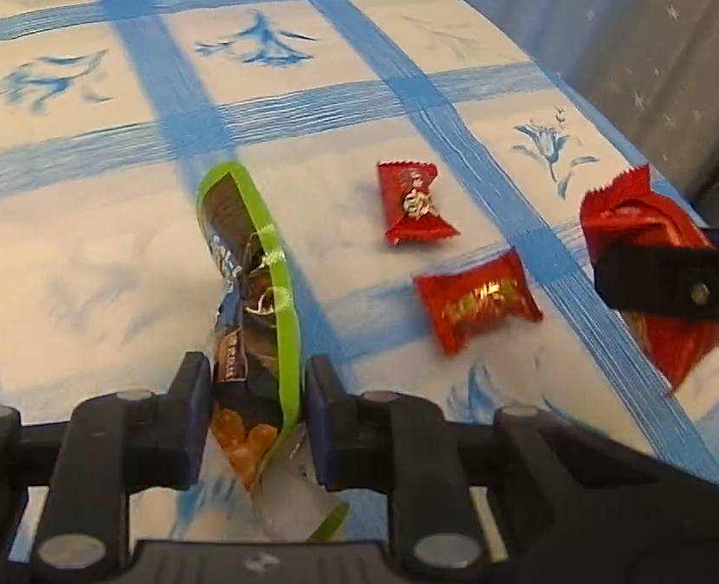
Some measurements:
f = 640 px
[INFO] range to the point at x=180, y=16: 321 mm
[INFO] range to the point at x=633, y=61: 1016 mm
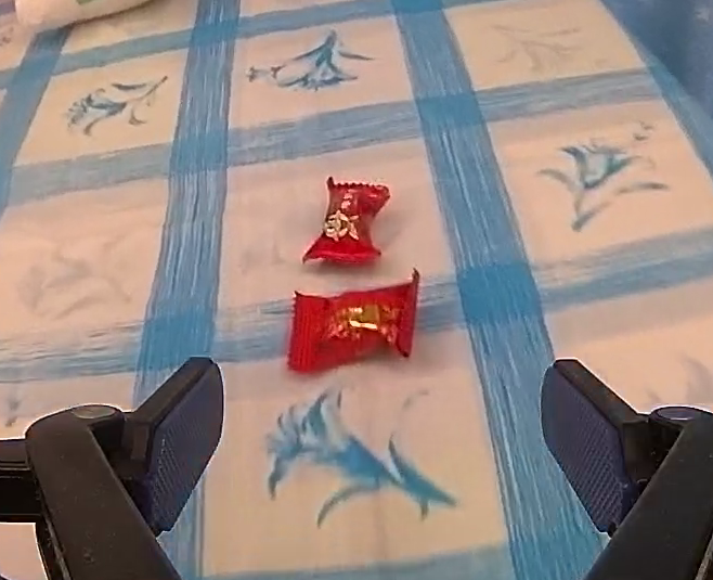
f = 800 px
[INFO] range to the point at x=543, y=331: 286 mm
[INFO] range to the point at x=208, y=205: 357 mm
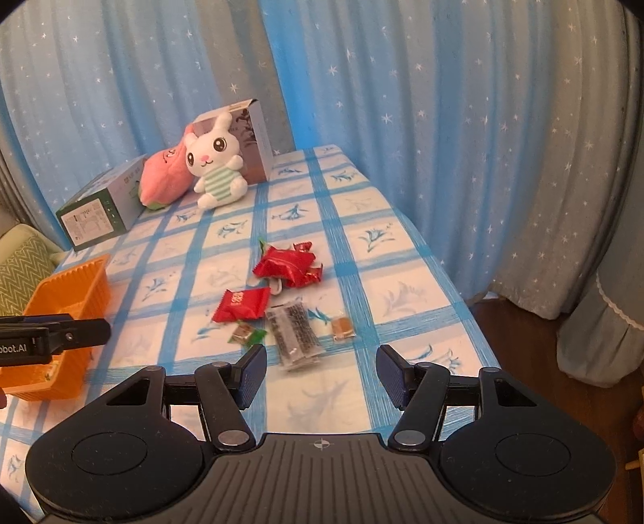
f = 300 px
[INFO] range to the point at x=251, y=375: 104 mm
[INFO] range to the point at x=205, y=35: 550 mm
